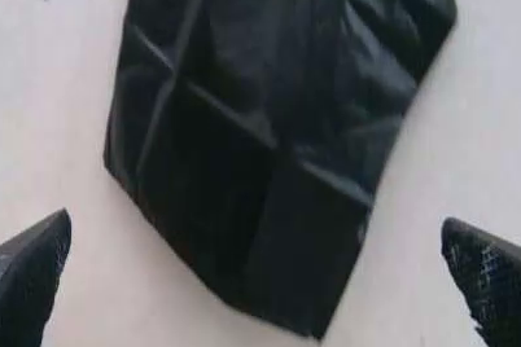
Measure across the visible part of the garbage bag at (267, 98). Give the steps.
True span ~ 28.3 cm
Opposite edges: (117, 70), (400, 124)
Span in pixels = sqrt((400 - 117)**2 + (124 - 70)**2) = 288 px
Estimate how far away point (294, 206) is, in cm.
35.5
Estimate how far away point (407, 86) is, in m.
0.331
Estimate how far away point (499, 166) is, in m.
0.339
